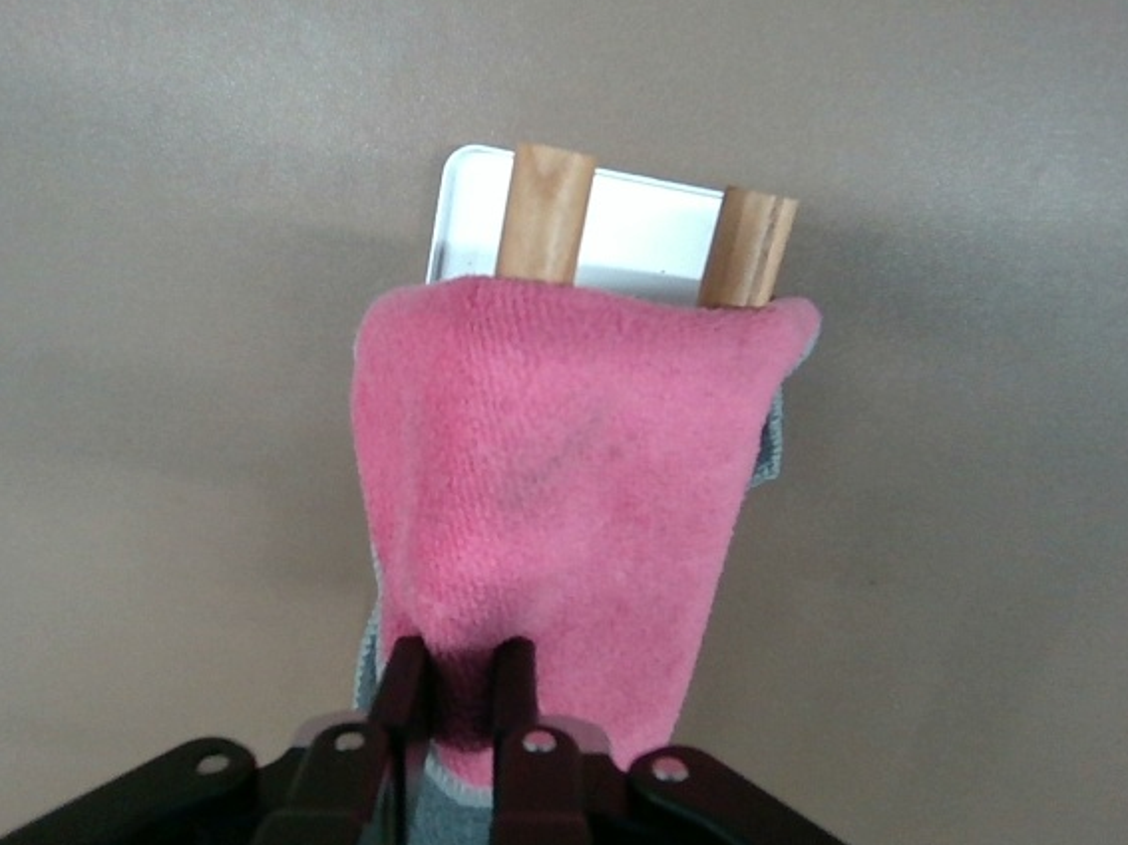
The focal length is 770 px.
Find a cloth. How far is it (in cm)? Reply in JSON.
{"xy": [564, 474], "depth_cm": 14.6}
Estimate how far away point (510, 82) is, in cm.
24.5
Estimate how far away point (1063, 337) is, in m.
0.26
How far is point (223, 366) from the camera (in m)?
0.28
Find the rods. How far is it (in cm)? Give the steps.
Pixel: (550, 205)
Edges: (534, 278), (557, 147)
Size in pixels = √((557 − 534)² + (278 − 147)²) = 133 px
True size ≈ 2.3 cm
Distance = focal length × true size / size in pixels = 770 × 2.3 / 133 = 13.3 cm
